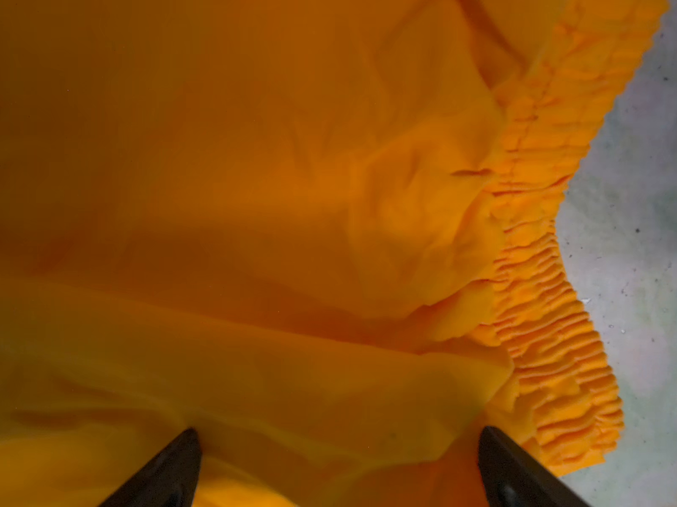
Operator: Taking the orange shorts at 250,197 as the reference, how far behind it is the spot at pixel 608,190 in depth?
A. 89 mm B. 52 mm
Robot: B.
Operator: Is it the case that the spot at pixel 652,307 lies farther from the camera than the spot at pixel 15,233?
A. No B. Yes
Robot: B.
Operator: What's the z-distance of the spot at pixel 404,201 from the camera?
A. 100 mm B. 729 mm C. 376 mm D. 194 mm
Robot: A.
Operator: The spot at pixel 474,294 and the orange shorts at 250,197: distance?
A. 90 mm B. 147 mm
Robot: A.
Operator: Calculate the distance from the spot at pixel 652,307 to the spot at pixel 594,97.
A. 182 mm B. 381 mm C. 126 mm D. 263 mm
Robot: C.
Operator: Check whether the distance from the camera to the spot at pixel 594,97 exceeds 300 mm.
A. Yes B. No
Robot: B.
